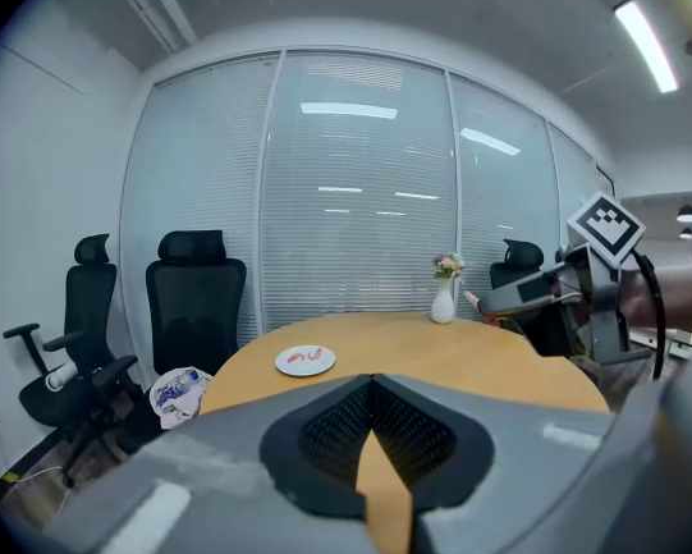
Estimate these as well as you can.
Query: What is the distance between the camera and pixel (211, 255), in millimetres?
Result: 830
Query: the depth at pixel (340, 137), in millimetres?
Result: 884
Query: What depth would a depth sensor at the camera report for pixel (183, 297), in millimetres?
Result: 770
